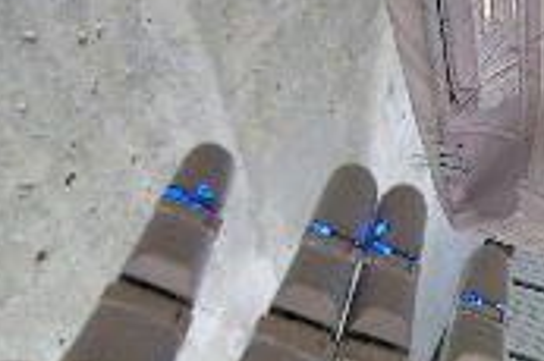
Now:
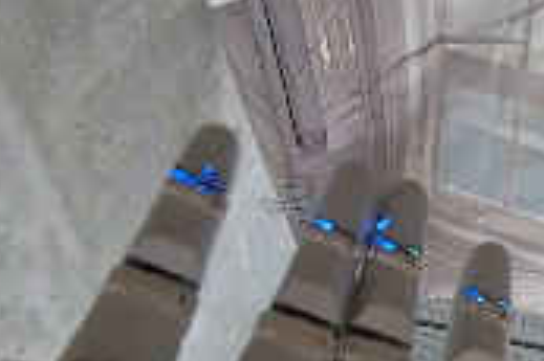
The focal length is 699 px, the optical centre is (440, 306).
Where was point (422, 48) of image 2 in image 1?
out of view
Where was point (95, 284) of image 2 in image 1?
[258, 222]
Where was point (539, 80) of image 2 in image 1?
out of view
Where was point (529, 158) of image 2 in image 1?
out of view
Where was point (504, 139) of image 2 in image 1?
out of view
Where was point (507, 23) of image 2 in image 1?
out of view
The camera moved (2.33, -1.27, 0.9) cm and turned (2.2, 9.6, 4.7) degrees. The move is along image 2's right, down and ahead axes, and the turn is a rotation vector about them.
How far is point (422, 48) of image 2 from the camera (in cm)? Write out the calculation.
In image 1: out of view, so can't triangulate
Estimated depth ≈ 69.6 cm
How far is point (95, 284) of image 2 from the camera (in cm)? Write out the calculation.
In image 1: (258, 222)
Lens distortion: small, but non-square pixels can throw off triangulation
Estimated depth ≈ 71.5 cm
